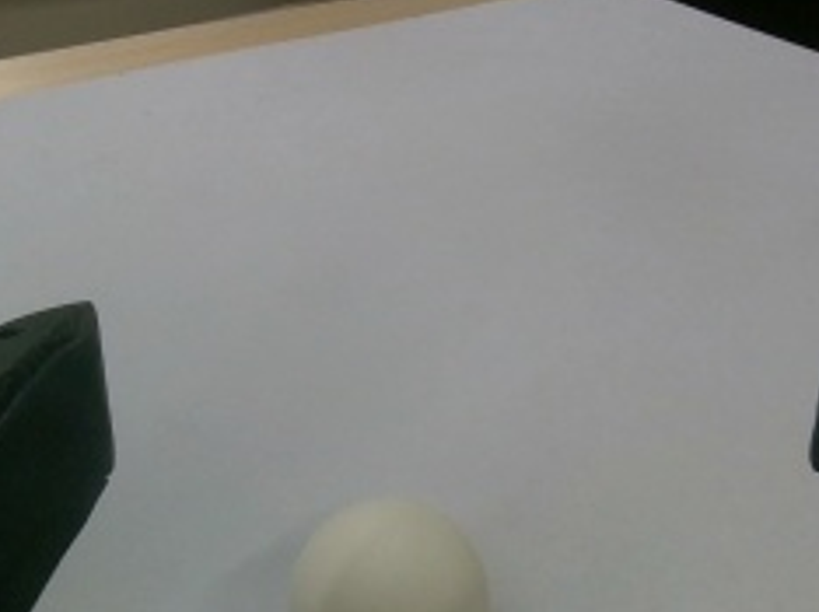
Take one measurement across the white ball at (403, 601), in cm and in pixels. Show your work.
True size ≈ 3.8 cm
Edge pixels: (292, 601), (488, 601)
Apparent size = 488 - 292 = 196 px
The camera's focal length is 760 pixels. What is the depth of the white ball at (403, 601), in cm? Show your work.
Distance = focal length × true size / apparent size = 760 × 3.8 / 196 = 14.7 cm
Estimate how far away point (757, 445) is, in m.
0.22
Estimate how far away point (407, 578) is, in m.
0.14
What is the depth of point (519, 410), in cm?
22.6
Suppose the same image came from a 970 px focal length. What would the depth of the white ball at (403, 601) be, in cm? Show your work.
Distance = focal length × true size / apparent size = 970 × 3.8 / 196 = 18.8 cm
